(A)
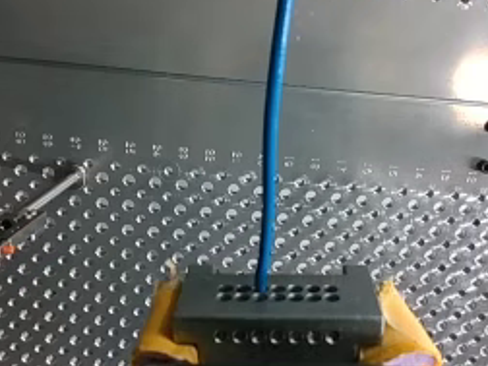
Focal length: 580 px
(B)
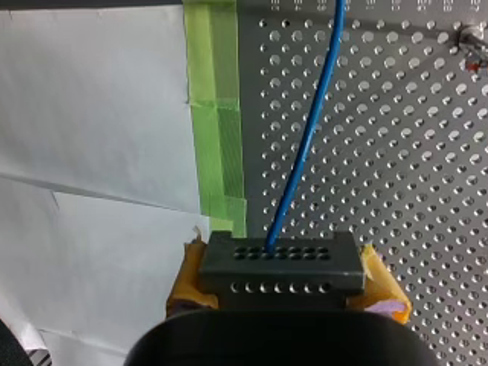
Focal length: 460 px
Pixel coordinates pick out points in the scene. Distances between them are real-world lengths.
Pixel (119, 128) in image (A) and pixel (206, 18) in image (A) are 10.2 cm apart.
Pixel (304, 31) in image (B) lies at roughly 39.7 cm from the camera.
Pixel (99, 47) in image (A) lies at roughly 42.6 cm from the camera.
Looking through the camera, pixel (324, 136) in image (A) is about 43.5 cm away.
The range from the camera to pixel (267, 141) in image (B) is 44.4 cm.
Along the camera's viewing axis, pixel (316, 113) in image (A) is 43.1 cm out.
